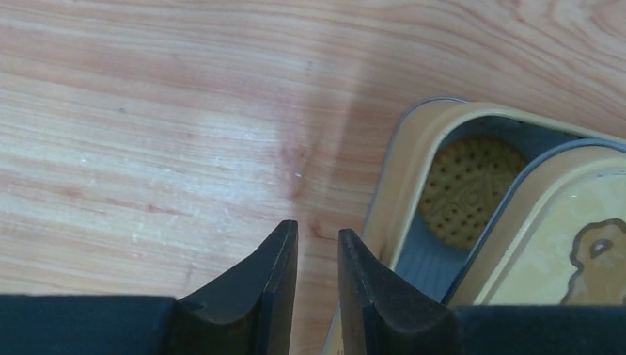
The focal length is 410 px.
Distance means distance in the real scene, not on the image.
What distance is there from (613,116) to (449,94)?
73 millimetres

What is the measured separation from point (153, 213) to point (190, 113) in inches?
1.97

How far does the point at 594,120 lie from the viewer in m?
0.174

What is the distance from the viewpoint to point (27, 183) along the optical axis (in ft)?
0.613

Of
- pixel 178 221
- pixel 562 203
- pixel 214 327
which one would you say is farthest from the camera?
pixel 178 221

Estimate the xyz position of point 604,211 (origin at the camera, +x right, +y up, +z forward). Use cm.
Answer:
(9.0, -1.0, 12.3)

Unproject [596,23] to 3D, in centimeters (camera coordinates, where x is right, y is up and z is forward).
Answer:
(11.7, 6.4, 16.5)

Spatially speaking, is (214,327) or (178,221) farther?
(178,221)

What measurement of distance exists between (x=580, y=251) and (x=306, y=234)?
0.354ft

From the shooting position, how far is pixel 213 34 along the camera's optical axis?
0.559 feet

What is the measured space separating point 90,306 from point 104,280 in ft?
0.614

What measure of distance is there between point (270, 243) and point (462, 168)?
0.091 metres

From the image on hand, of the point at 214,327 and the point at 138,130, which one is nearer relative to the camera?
the point at 214,327

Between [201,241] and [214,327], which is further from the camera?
[201,241]

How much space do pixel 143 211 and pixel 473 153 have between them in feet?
0.487

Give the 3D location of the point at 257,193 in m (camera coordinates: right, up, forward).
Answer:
(-0.025, -0.007, 0.185)

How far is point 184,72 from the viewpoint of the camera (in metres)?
0.174

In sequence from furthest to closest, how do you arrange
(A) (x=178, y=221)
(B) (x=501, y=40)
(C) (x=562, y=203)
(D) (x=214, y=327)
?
(A) (x=178, y=221)
(B) (x=501, y=40)
(C) (x=562, y=203)
(D) (x=214, y=327)

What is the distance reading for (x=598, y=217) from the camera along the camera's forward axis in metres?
0.123

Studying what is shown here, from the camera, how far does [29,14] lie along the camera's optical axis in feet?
0.560

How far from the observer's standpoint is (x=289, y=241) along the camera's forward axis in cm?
12.4

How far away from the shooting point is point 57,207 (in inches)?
7.45

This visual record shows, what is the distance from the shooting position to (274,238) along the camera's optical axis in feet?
0.409
